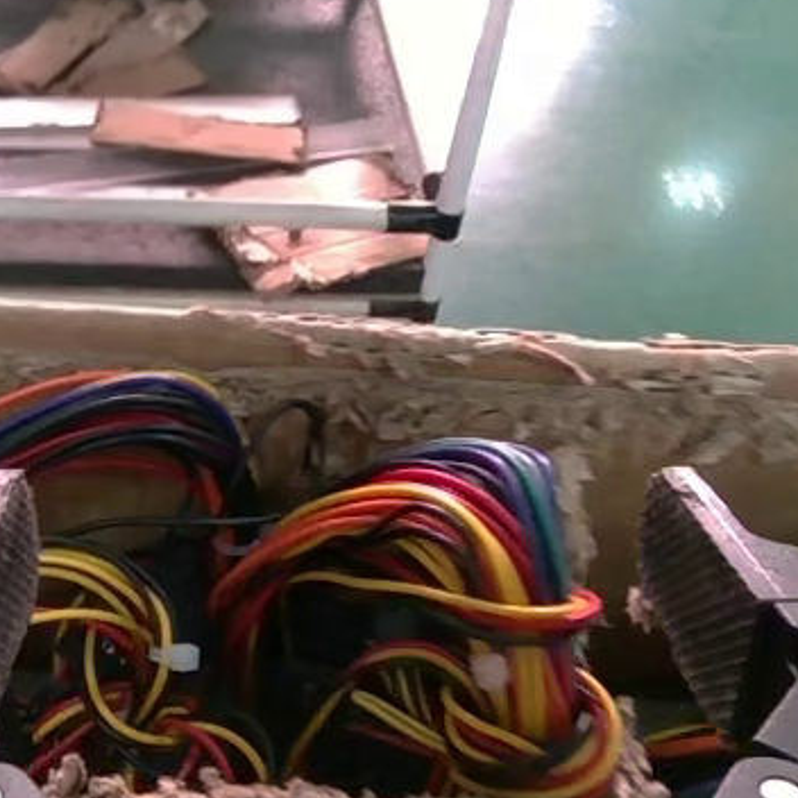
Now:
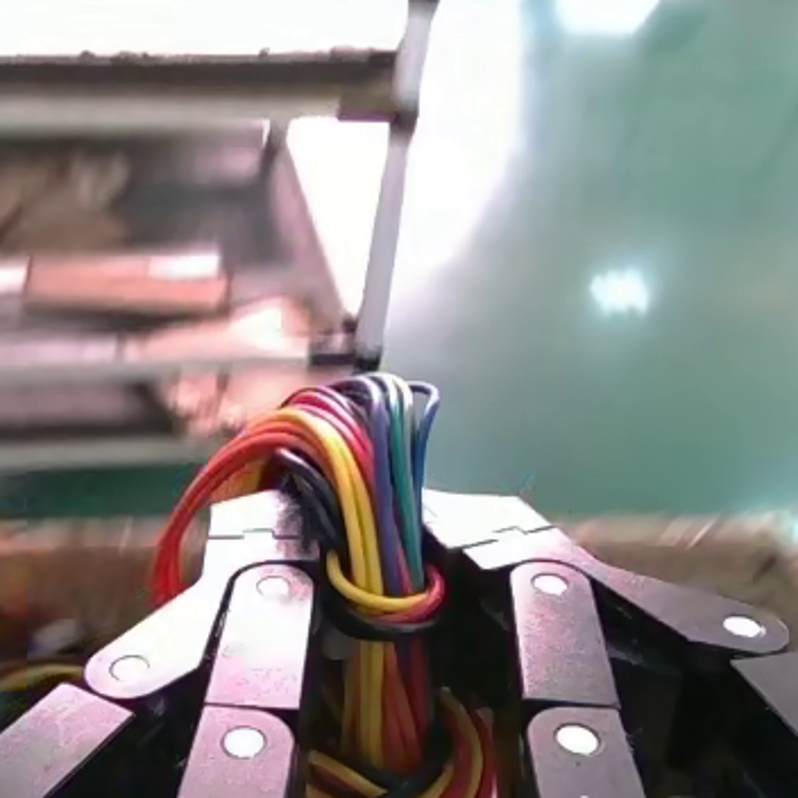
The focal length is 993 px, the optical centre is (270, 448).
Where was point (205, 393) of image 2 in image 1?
[276, 249]
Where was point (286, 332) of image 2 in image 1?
[363, 190]
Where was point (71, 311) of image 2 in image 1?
[140, 154]
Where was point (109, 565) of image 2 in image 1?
[239, 349]
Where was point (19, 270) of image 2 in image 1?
[88, 109]
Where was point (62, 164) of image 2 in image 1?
[136, 3]
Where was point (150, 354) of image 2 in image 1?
[222, 203]
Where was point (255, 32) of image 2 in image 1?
out of view
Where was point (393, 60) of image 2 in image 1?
out of view
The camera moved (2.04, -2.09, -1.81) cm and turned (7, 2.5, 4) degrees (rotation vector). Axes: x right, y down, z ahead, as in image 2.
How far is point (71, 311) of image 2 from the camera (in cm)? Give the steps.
Match in image 1: (140, 154)
Lens distortion: small
Corrected for the turn = (140, 154) rotated by (-7, -2.5, -4) degrees = (84, 291)
Shift in y = 291 - 311 = -20 px
Pixels from centre = 291 - 448 = -157 px
Depth = (focal length · move down - pixels from centre · move ahead) / shift = (993 · (-2.09) - (-157) · (-1.81)) / (-20) = (-2075.37 - 284.17) / (-20) = -2359.54 / (-20) = 118.0 cm
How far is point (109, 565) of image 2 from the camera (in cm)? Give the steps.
Match in image 1: (239, 349)
Lens distortion: small
Corrected for the turn = (239, 349) rotated by (-7, -2.5, -4) degrees = (193, 474)
Shift in y = 474 - 565 = -91 px
Pixels from centre = 474 - 448 = 26 px
Depth = (focal length · move down - pixels from centre · move ahead) / shift = (993 · (-2.09) - 26 · (-1.81)) / (-91) = (-2075.37 - (-47.06)) / (-91) = -2028.31 / (-91) = 22.3 cm
